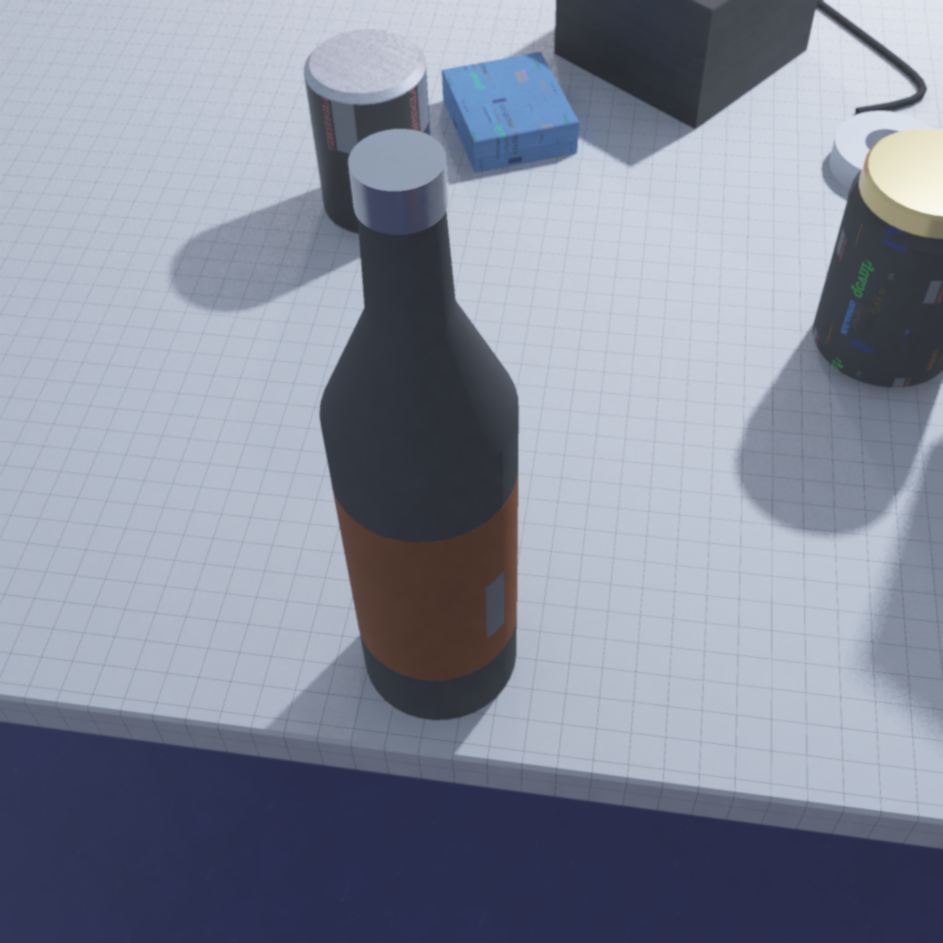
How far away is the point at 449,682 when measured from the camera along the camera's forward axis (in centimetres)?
56.1

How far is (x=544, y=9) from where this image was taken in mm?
963

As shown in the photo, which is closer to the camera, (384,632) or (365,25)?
(384,632)

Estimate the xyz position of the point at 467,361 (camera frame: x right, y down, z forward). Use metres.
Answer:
(-0.001, -0.039, 0.430)

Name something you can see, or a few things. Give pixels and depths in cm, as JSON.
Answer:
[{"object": "box", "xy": [509, 111], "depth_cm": 84.0}]

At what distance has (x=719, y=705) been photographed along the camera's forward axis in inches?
23.25

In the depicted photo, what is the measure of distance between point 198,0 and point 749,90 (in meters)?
0.44

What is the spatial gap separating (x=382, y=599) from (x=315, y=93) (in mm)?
355

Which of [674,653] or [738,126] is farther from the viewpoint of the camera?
[738,126]

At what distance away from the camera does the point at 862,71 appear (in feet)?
2.96

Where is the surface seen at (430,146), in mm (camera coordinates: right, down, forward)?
(-13, -100, 379)

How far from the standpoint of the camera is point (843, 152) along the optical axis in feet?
2.68

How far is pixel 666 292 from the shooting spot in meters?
0.77

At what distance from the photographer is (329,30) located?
3.124 ft

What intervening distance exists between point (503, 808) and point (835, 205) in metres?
0.90

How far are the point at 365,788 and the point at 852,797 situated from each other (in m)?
1.00

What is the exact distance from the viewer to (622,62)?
877mm

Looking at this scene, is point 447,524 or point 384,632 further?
point 384,632
